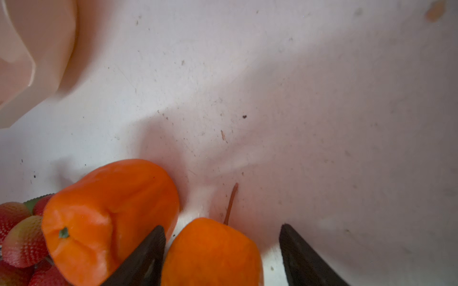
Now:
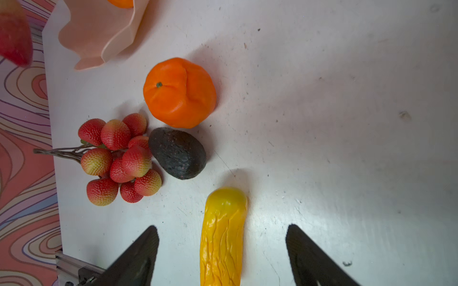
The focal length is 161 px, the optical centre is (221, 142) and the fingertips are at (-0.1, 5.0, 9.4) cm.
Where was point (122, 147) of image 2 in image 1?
[37, 260]
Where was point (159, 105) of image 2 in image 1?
[67, 269]
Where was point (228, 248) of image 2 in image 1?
out of view
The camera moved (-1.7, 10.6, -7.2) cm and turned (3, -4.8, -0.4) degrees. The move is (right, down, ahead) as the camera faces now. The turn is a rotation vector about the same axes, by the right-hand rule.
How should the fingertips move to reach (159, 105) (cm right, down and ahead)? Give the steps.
Same point in image 1: (67, 269)
Lens distortion: small
Without the rotation = (67, 269) rotated by (-3, 4.8, 0.4) degrees = (84, 272)
Parallax in y = 272 - 105 = 167 px
Pixels from centre = 272 - 142 = 130 px
Depth = (focal length × move down - pixels from centre × move ahead) / parallax = (161 × 10.6 - 130 × (-7.2)) / 167 = (1706.6 - (-936)) / 167 = 2642.6 / 167 = 15.8 cm
Right of the camera ≈ -6.0 cm
Down from the camera ≈ -3.4 cm
Offset = (right, down, depth) - fingertips = (-6.0, -3.4, 15.8) - (-0.1, 5.0, 9.4) = (-5.9, -8.4, 6.4) cm
Between the fingers? no
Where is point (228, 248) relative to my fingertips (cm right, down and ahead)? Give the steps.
Same point in image 1: out of view, so can't triangulate
Depth ≈ 17.0 cm
Right of the camera ≈ 0.8 cm
Down from the camera ≈ 10.6 cm
Offset = (right, down, depth) - fingertips = (0.8, 10.6, 17.0) - (-0.1, 5.0, 9.4) = (0.9, 5.6, 7.6) cm
Between the fingers? no
